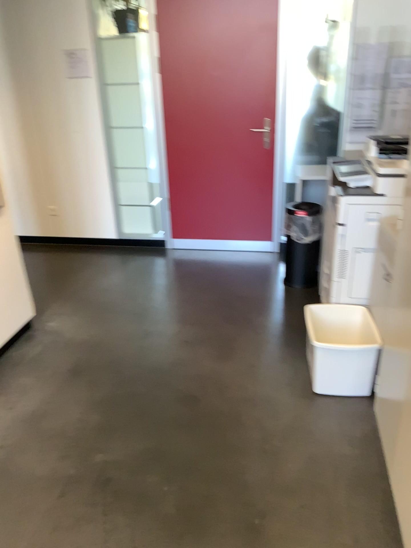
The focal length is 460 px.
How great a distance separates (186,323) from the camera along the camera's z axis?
3041mm

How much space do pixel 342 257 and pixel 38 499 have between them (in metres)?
1.85

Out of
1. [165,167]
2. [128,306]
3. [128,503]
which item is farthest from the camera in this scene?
[165,167]

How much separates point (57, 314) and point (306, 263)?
1817 millimetres

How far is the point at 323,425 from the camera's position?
6.95ft

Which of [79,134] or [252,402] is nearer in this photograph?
[252,402]

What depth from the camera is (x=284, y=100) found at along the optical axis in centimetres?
365

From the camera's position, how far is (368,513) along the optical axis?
1.69m

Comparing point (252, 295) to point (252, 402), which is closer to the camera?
point (252, 402)

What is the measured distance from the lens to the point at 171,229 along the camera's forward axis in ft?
14.0

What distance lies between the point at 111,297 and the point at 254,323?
1.11 m

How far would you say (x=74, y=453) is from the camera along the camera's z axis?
2012 millimetres

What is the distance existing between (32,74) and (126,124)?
2.92ft

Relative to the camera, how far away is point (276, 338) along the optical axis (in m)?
2.83

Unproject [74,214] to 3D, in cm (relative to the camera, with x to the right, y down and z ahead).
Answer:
(-125, -52, 439)

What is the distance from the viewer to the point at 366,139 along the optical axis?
3.51 metres

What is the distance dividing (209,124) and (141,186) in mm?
890

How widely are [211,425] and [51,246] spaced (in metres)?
2.93

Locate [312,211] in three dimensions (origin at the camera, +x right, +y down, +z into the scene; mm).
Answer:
(775, -403, 3275)

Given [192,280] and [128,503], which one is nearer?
[128,503]

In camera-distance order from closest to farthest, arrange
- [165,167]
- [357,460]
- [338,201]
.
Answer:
[357,460] < [338,201] < [165,167]

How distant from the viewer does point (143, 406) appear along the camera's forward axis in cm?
229

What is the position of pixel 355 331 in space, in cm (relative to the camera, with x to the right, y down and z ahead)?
(82, 35, 248)
